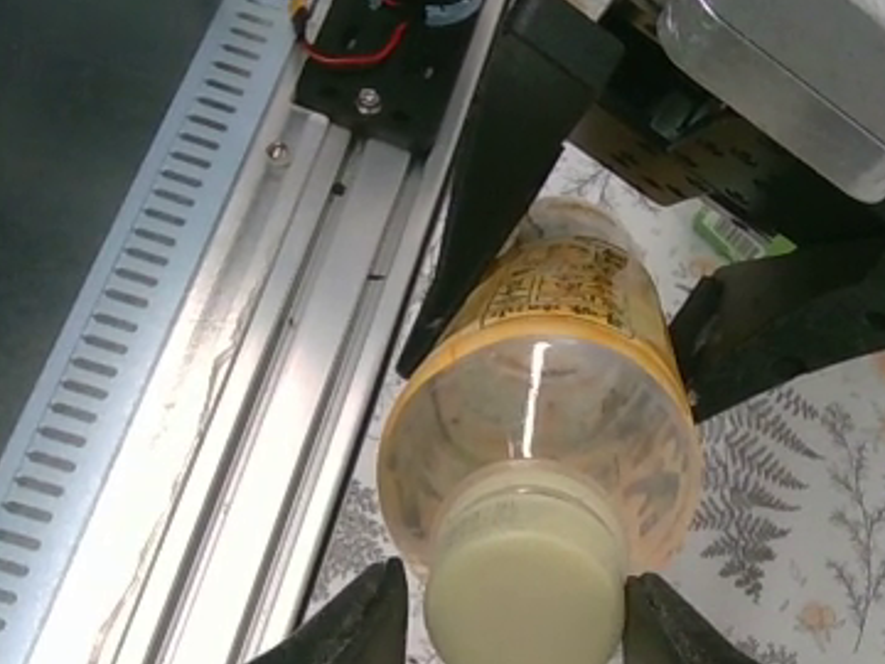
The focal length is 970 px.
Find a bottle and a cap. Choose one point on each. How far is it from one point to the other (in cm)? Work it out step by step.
Bottle: at (537, 461), depth: about 16.3 cm
Cap: at (527, 571), depth: about 14.2 cm
Offset in the image plane: about 1.6 cm
Depth offset = 16.3 - 14.2 = 2.1 cm
Straight-line distance = sqrt(offset in the image plane^2 + depth offset^2) = sqrt(1.6^2 + 2.1^2) = 2.6 cm
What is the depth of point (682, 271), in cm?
48.4
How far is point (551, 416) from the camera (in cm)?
16.9
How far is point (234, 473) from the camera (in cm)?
40.2
